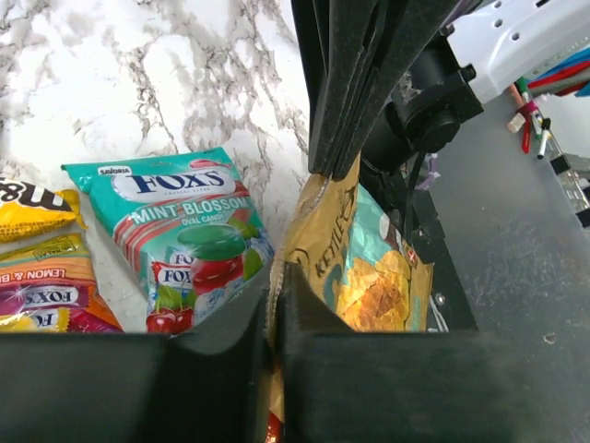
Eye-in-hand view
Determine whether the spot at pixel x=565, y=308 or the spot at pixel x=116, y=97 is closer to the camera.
the spot at pixel x=116, y=97
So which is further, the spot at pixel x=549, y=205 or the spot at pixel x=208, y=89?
the spot at pixel x=549, y=205
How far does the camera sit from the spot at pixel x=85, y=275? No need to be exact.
about 0.22 metres
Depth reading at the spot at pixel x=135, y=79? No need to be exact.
about 0.33 metres
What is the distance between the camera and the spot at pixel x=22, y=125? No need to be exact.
about 0.27 metres
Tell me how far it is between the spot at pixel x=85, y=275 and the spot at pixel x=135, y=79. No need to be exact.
about 0.20 metres
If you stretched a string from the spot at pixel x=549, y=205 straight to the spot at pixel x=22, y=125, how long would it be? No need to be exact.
about 0.74 metres
